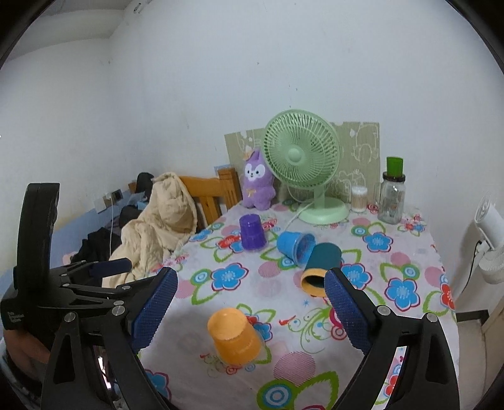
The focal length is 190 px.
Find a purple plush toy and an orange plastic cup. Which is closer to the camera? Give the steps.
Purple plush toy: pixel (258, 190), depth ≈ 68.4 cm
Orange plastic cup: pixel (237, 342), depth ≈ 20.3 cm
Depths: 20.3 < 68.4
Answer: orange plastic cup
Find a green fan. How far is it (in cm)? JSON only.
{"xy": [301, 150], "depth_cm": 43.3}
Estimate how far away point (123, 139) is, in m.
1.12
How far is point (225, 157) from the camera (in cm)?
80.8
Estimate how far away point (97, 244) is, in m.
0.93
